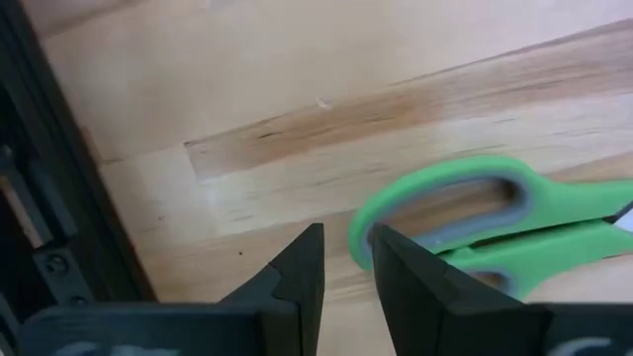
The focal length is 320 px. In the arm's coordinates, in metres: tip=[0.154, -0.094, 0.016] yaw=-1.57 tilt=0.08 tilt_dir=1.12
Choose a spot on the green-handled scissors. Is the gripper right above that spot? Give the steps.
Green-handled scissors: at (568, 208)
Going straight down, the gripper lands at: (348, 209)
Gap right in the image ~ 0.083 m
Gap up in the image ~ 0.005 m
Image right, in the arm's axes = (cos(yaw), sin(yaw)) = (cos(-1.57), sin(-1.57)) = (0.001, -1.000)
Image up, in the arm's axes = (-sin(yaw), cos(yaw)) = (1.000, 0.001)
Move = gap right * image right + gap up * image up = 0.083 * (0.001, -1.000) + 0.005 * (1.000, 0.001) = (0.005, -0.083) m
Target = tip + move = (0.154, -0.094) + (0.005, -0.083) = (0.159, -0.177) m
Length of the move = sqrt(0.005**2 + (-0.083)**2) = 0.083 m
Lined up (within 0.02 m)? 0.083 >= 0.02, so no
